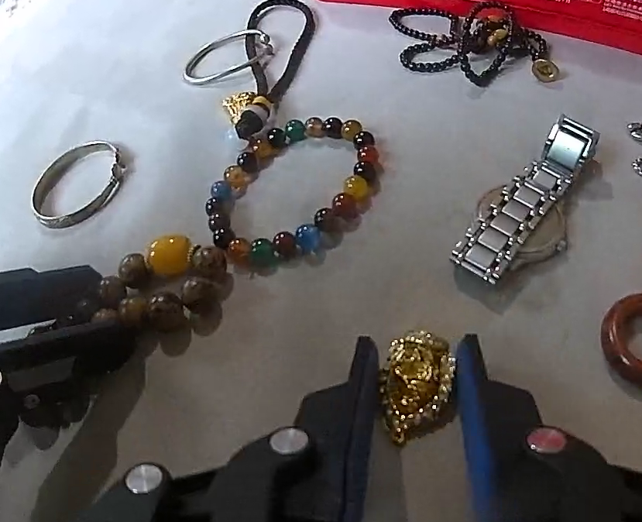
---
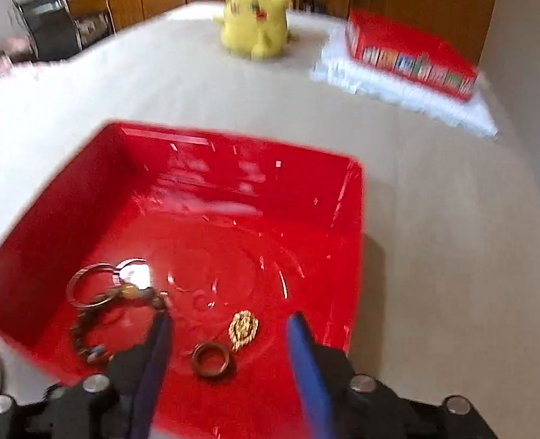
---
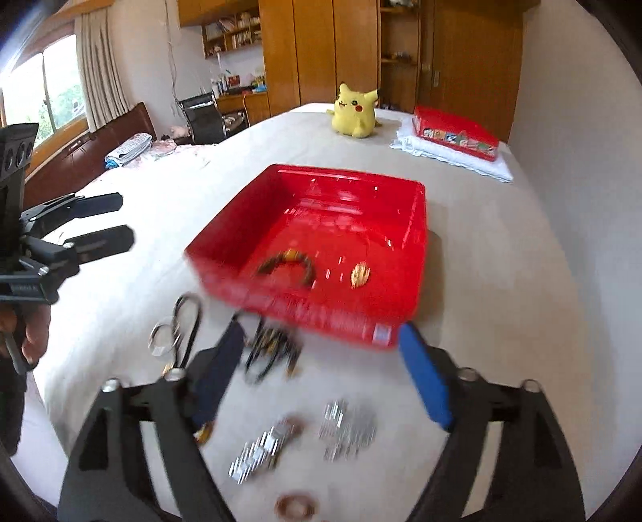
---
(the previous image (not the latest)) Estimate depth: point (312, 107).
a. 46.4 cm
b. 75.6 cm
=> a
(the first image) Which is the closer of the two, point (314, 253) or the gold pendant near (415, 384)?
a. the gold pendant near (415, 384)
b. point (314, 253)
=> a
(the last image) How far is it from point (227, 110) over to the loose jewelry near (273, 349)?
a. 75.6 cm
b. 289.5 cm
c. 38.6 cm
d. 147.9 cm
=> b
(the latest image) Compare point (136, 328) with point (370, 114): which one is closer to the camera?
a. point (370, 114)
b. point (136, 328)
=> b
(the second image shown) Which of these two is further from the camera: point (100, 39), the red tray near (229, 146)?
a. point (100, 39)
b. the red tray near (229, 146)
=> a
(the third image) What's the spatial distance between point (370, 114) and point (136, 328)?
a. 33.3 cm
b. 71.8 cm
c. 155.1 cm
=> b
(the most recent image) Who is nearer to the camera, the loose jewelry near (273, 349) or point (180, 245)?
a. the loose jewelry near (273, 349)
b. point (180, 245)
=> a
